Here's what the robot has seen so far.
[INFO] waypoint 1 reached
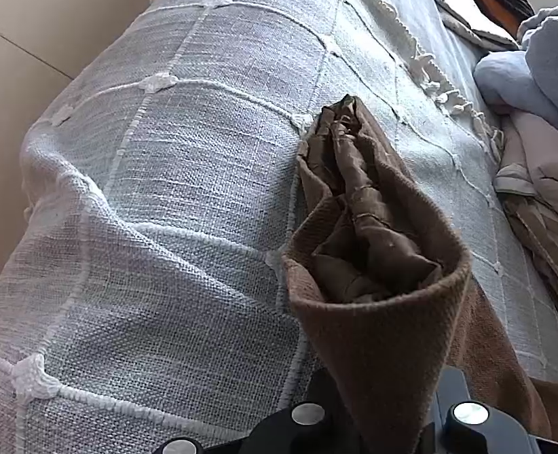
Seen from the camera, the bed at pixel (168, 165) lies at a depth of 14.5 cm.
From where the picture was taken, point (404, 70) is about 30.9 cm away.
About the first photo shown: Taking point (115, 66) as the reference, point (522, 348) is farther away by 9.7 cm.
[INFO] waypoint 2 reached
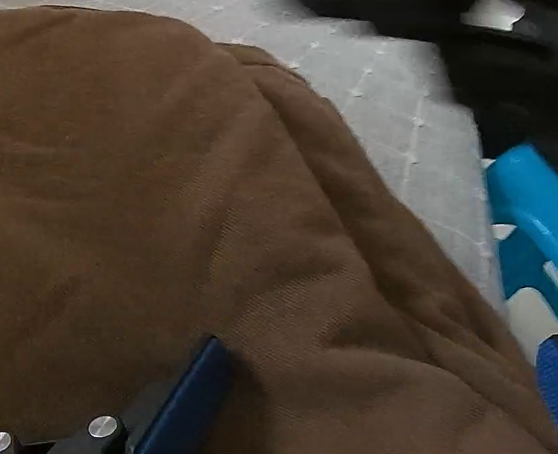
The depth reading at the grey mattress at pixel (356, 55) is 47.1 cm.
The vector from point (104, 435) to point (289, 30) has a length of 49.9 cm.
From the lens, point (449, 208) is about 29.0 cm away.
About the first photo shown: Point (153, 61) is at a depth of 17.8 cm.
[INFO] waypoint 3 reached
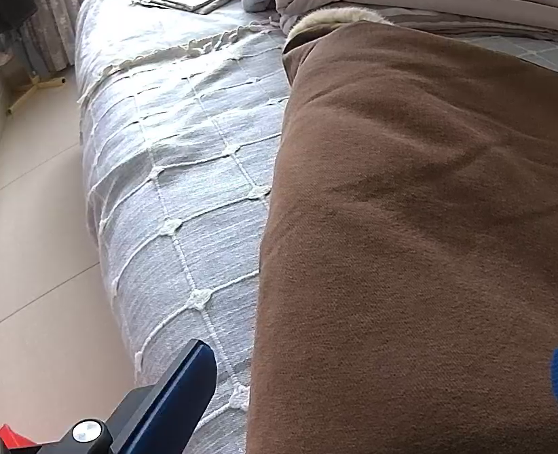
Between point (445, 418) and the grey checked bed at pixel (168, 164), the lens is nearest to point (445, 418).
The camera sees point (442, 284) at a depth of 16.9 cm.
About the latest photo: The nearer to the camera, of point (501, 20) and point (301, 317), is point (301, 317).
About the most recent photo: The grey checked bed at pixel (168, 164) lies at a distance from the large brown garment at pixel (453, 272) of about 29.1 cm.
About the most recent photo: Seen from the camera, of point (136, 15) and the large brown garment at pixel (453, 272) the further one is point (136, 15).
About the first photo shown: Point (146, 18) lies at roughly 20.5 cm from the camera.
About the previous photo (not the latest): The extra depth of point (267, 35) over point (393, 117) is 10.0 cm.
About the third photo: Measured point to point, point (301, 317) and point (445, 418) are 7.0 cm apart.
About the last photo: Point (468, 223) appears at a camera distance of 19.2 cm.
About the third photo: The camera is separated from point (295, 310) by 17.4 cm.
